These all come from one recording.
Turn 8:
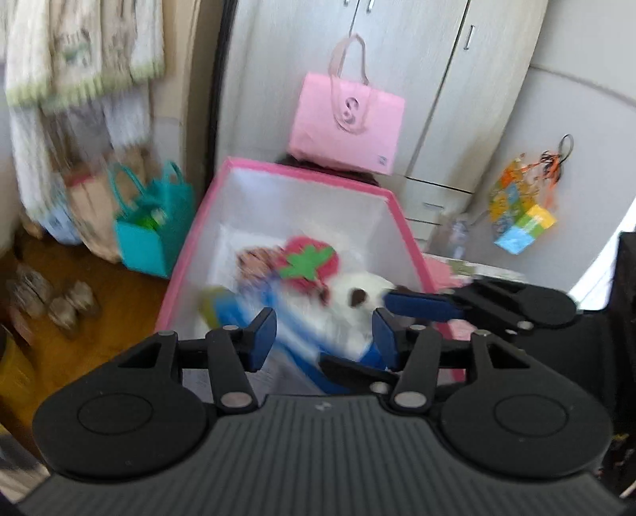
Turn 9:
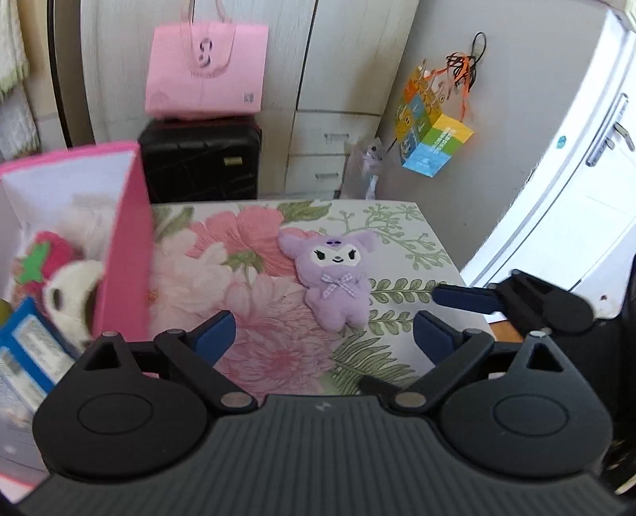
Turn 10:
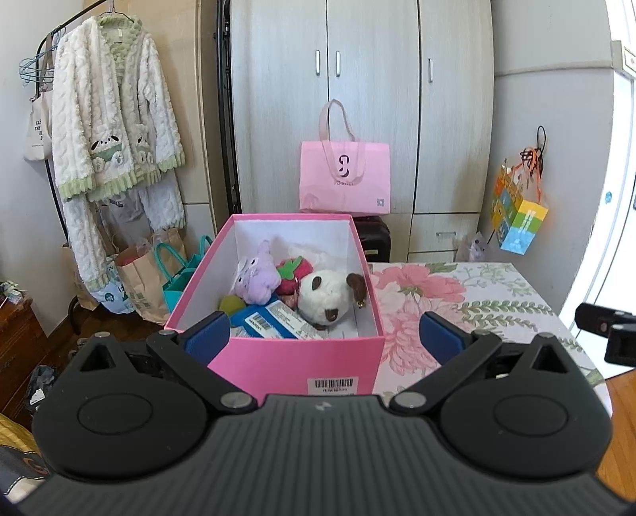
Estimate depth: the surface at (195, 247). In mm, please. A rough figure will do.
It's about 1336 millimetres away.
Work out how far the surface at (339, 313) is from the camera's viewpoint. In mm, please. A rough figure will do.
Around 375 millimetres.
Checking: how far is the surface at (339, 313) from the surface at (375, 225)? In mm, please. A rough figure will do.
~701 millimetres
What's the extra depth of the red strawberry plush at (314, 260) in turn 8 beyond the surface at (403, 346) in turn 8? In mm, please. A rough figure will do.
My estimate is 183 millimetres.
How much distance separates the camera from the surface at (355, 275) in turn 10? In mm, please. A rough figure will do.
Depth: 365 millimetres.
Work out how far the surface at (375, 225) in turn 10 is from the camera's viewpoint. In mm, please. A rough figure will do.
Looks like 1036 millimetres.
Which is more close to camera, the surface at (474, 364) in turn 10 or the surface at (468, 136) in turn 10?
The surface at (474, 364) in turn 10 is in front.
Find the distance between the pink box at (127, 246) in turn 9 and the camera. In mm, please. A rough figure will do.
I'd estimate 193 millimetres.
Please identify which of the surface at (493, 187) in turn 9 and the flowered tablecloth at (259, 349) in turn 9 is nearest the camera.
Going with the flowered tablecloth at (259, 349) in turn 9.
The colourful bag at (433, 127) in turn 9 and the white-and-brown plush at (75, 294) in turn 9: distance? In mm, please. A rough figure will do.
approx 721 millimetres
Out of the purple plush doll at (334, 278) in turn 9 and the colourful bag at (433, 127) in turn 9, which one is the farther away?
The farther one is the colourful bag.
